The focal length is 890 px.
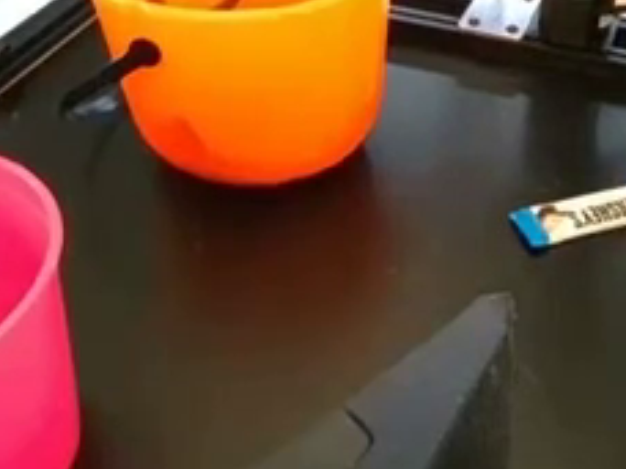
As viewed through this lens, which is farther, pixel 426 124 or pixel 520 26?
pixel 520 26

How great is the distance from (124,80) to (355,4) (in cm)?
13.5

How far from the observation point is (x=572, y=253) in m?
0.501

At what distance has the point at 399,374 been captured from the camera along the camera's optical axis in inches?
3.28

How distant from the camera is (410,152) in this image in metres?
0.578

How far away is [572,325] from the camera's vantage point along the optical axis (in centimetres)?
46.1

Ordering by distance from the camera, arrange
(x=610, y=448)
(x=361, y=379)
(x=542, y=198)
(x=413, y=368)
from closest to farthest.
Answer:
(x=413, y=368) < (x=610, y=448) < (x=361, y=379) < (x=542, y=198)

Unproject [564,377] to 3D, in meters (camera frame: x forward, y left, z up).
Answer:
(0.437, -0.126, -0.073)

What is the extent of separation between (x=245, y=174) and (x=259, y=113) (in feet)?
0.158

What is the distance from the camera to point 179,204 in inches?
21.85

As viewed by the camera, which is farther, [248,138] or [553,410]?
[248,138]

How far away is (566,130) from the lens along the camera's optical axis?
0.586 metres

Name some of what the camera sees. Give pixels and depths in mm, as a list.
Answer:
- blue-white bar (588,215): 518 mm

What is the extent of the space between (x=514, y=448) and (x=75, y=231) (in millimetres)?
278

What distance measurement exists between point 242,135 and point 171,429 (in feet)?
0.532

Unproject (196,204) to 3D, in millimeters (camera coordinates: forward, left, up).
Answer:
(554, 65, 18)

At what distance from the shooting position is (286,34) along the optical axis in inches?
18.16

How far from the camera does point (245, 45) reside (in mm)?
462
